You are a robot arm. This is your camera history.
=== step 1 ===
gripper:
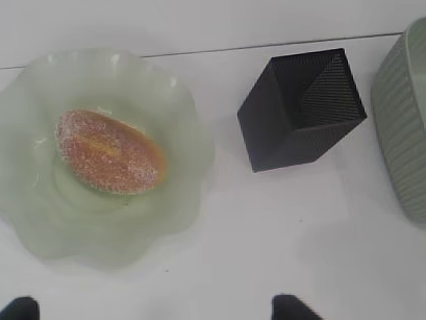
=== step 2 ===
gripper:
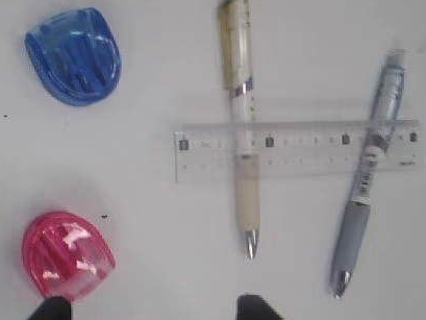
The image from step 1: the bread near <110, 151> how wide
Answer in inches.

About 2.6 inches.

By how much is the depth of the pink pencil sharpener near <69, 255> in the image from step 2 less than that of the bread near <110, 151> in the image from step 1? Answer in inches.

9.3 inches.

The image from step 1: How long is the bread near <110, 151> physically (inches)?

About 4.3 inches.

